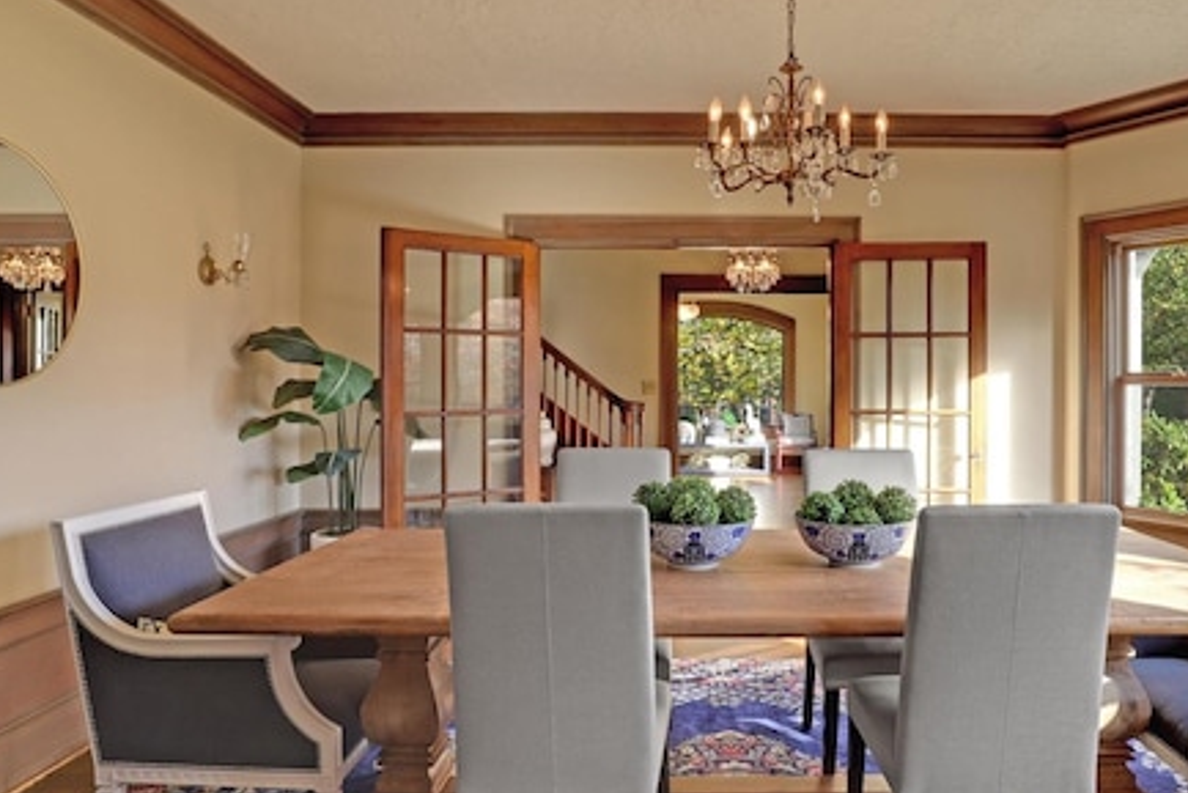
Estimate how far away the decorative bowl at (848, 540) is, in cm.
240.4
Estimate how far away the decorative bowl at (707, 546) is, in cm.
238.3
